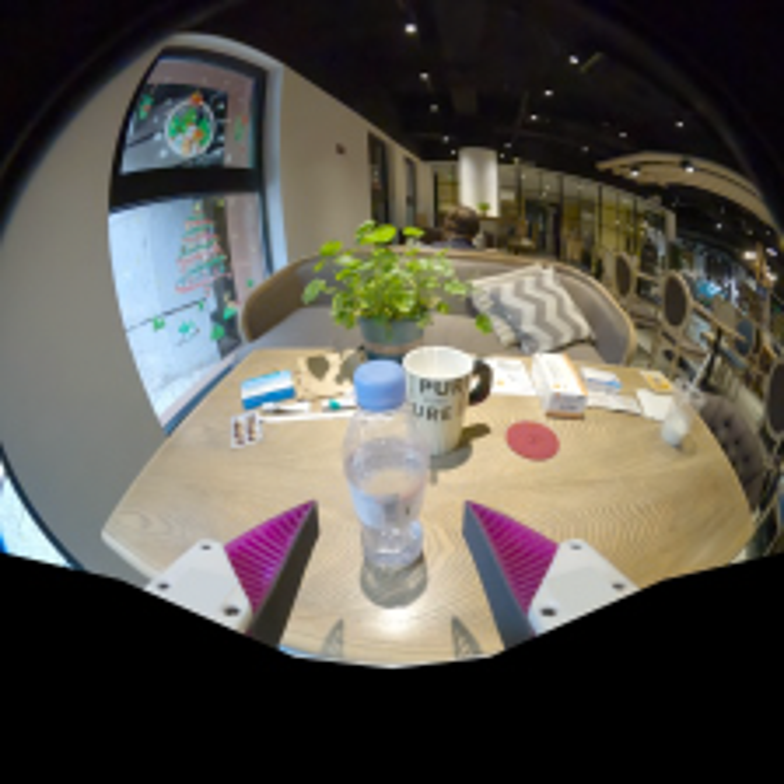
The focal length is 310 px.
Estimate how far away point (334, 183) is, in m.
2.165
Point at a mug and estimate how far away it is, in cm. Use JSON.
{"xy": [439, 390], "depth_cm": 35.8}
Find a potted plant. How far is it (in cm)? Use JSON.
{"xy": [393, 295], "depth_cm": 52.6}
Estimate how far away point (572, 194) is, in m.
4.348
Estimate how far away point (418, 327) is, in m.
0.582
